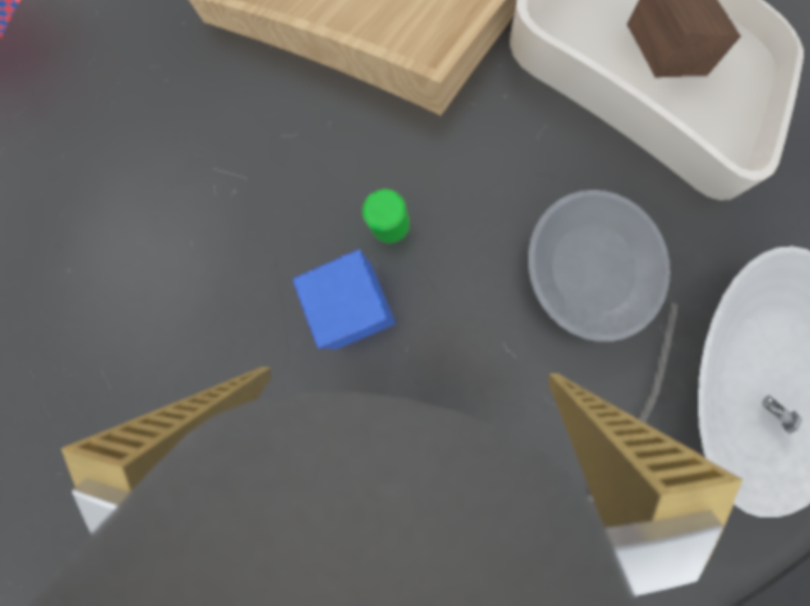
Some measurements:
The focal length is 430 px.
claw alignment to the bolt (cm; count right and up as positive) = (21.5, -5.4)
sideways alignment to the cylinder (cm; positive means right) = -1.4
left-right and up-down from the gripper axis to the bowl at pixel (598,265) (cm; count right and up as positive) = (9.5, 2.7)
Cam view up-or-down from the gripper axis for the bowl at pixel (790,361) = down
